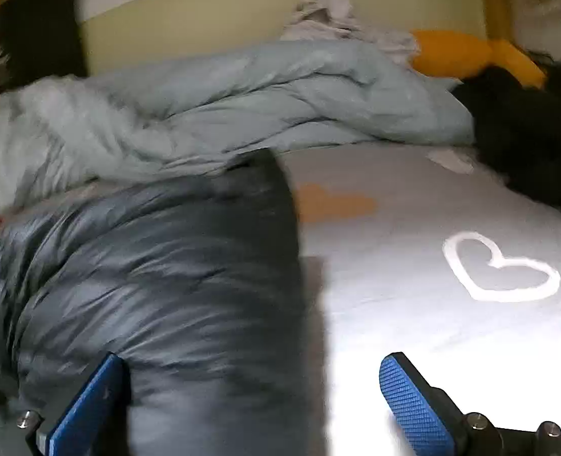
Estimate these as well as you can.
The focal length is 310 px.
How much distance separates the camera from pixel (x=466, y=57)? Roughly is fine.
Approximately 27 inches
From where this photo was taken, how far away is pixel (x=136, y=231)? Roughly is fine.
Approximately 5 inches
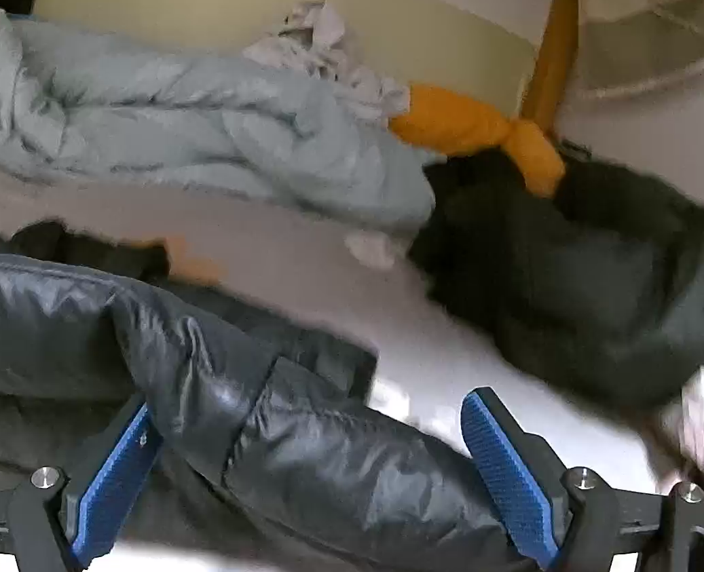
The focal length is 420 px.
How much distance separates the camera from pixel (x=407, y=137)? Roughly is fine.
Approximately 36 inches
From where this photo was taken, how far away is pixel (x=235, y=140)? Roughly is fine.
Approximately 27 inches
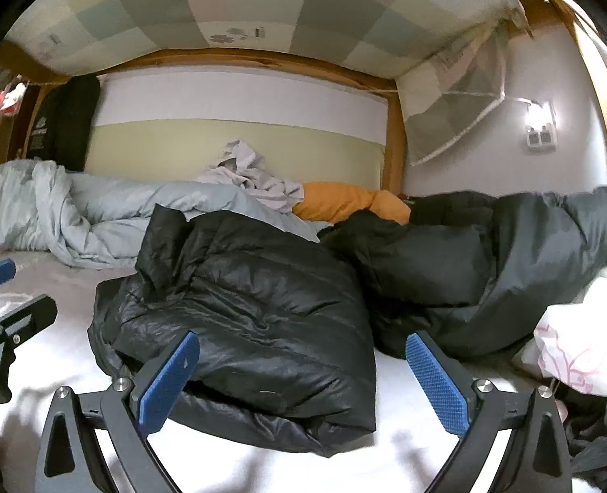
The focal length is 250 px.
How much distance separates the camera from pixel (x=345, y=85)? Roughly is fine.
Approximately 40 inches
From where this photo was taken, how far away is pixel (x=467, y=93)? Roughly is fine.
Approximately 22 inches
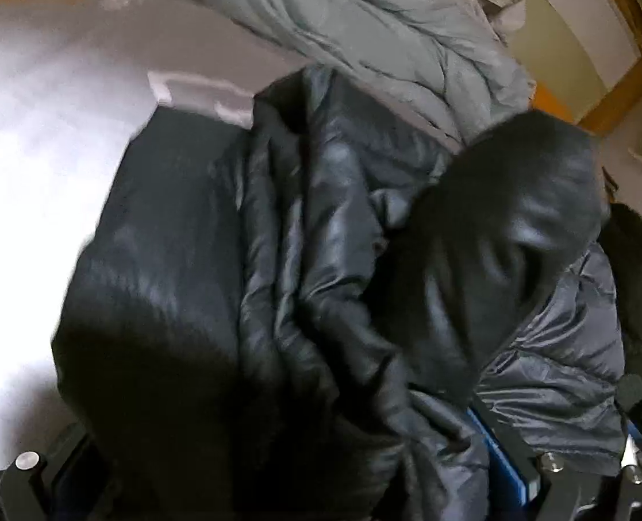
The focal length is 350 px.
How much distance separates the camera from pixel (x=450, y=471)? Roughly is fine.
Approximately 3 inches
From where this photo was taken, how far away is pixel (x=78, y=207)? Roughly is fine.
Approximately 5 inches
